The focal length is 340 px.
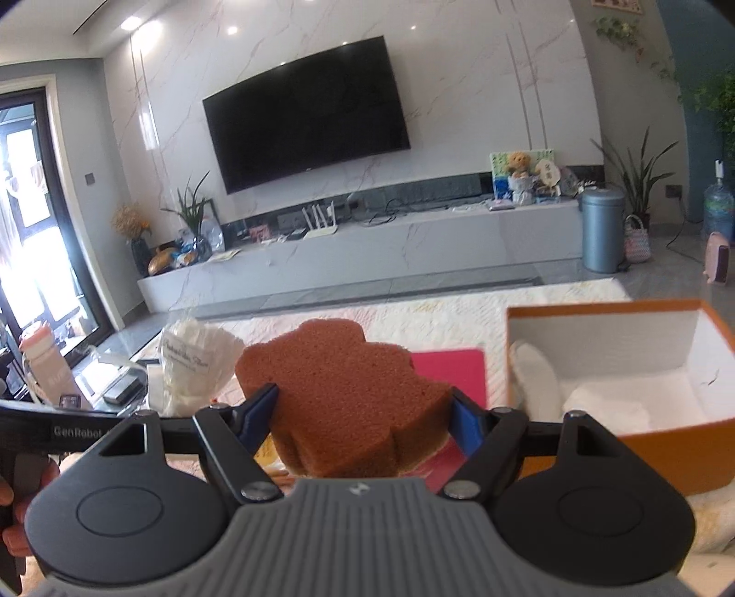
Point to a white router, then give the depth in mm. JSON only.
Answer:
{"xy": [319, 223], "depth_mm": 2074}

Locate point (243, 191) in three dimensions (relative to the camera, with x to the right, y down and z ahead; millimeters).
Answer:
(-798, -793, 2119)

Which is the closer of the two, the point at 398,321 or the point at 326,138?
the point at 398,321

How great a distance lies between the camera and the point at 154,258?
228.0 centimetres

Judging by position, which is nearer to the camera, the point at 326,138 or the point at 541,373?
the point at 541,373

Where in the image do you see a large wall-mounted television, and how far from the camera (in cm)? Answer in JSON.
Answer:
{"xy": [307, 114], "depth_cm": 171.8}

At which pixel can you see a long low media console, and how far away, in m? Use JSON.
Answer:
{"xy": [368, 248], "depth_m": 1.878}

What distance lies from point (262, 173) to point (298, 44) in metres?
0.857

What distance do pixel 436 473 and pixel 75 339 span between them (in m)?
3.324

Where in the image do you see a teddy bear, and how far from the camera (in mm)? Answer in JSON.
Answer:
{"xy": [519, 172], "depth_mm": 1639}

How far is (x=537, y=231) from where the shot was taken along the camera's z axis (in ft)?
5.343

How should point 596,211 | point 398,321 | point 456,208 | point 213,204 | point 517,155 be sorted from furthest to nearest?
point 213,204
point 456,208
point 517,155
point 596,211
point 398,321

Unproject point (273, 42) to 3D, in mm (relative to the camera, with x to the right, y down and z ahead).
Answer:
(-549, -1641, 1588)

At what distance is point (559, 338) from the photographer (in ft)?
1.237

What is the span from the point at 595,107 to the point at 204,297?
2840 mm

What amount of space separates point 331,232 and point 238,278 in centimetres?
71.2

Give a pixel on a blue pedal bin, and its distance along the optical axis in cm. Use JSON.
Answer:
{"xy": [603, 230], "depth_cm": 134.6}

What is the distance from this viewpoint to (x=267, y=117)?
176.1 centimetres

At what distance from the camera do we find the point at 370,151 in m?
1.764

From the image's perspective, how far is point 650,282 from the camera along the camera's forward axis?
125.7cm

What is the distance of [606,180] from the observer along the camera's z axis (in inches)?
62.88

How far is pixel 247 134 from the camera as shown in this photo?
1830 millimetres
